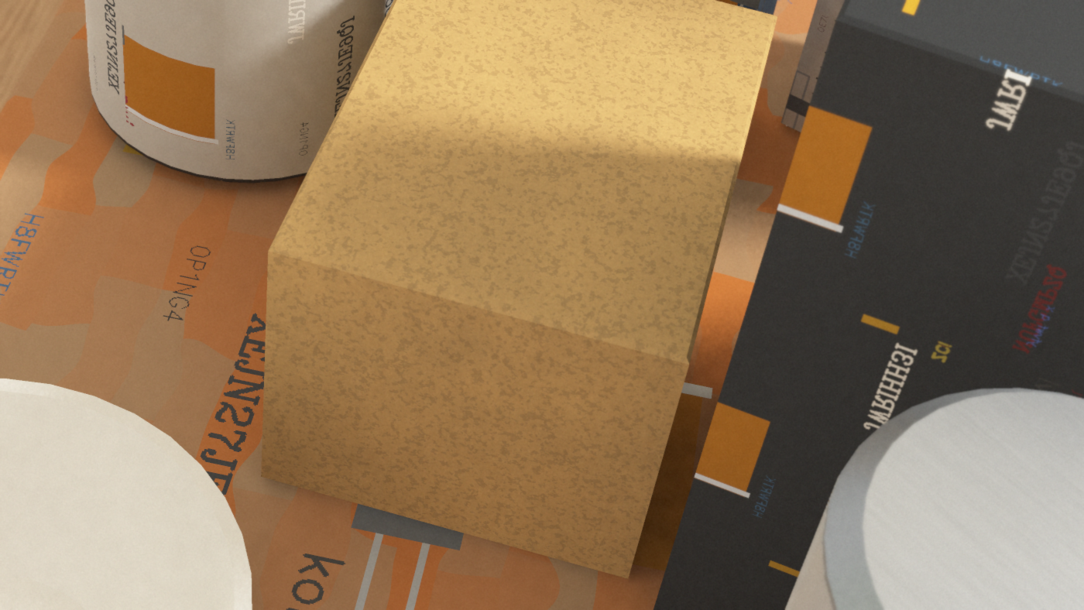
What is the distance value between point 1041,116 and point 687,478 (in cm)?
15.6

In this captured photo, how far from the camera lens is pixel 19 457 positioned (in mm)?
351

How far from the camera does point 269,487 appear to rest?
0.379m

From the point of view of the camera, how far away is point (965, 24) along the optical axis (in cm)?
26.1

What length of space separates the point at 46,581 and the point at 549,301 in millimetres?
111

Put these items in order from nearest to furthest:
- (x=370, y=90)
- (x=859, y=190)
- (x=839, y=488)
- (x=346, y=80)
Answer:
(x=839, y=488)
(x=859, y=190)
(x=370, y=90)
(x=346, y=80)

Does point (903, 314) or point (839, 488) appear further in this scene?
point (903, 314)

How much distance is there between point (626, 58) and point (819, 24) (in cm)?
8.9

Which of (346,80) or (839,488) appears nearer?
(839,488)

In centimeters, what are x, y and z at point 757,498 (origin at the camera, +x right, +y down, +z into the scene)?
(3.9, 3.5, 33.3)

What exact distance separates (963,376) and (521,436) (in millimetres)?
91

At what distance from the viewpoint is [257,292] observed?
1.360 ft

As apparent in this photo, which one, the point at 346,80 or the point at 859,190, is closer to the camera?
the point at 859,190

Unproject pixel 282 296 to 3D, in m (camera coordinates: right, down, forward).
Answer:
(-0.047, -0.001, 0.339)

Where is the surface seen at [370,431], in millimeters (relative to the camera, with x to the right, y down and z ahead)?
(-33, 25, 360)

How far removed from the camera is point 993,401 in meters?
0.254

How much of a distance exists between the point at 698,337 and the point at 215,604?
0.456 feet

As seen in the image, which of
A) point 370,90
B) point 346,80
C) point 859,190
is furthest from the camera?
point 346,80

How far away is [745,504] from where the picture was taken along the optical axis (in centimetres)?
33.5

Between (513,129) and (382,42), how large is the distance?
1.37 inches

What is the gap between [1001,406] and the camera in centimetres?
25.3

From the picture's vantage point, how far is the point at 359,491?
1.229ft

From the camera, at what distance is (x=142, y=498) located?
34.7cm
